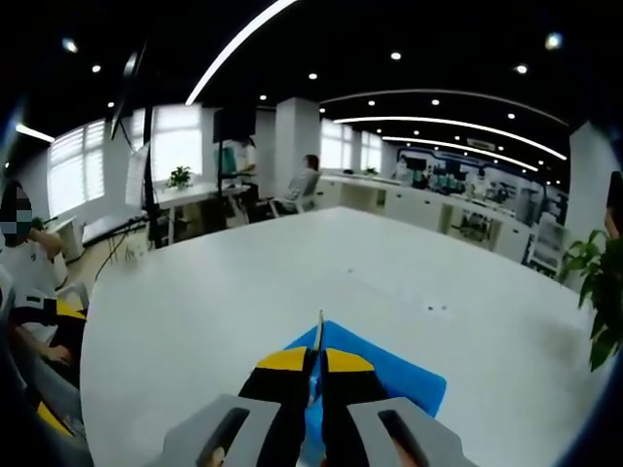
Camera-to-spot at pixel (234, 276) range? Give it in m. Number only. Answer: 0.42
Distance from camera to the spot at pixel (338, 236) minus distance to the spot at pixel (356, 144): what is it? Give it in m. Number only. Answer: -4.93
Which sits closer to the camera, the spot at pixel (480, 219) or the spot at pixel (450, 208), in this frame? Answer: spot at pixel (450, 208)
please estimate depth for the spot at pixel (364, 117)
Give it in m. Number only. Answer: 4.50
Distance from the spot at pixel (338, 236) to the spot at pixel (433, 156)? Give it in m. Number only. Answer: 5.69
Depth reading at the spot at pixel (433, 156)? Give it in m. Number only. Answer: 4.61
